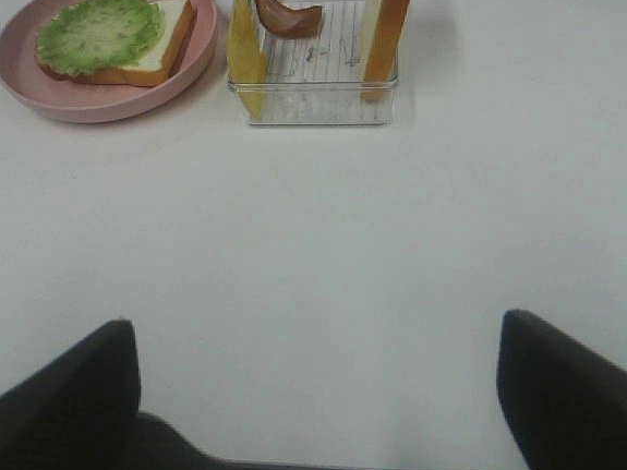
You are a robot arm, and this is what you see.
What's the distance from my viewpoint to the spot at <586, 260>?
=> 36.2 cm
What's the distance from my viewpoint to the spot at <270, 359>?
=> 34.3 cm
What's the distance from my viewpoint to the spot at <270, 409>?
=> 32.7 cm
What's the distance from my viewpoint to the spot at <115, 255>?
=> 39.3 cm
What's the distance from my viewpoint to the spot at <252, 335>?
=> 35.2 cm
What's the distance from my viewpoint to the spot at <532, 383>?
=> 10.6 cm
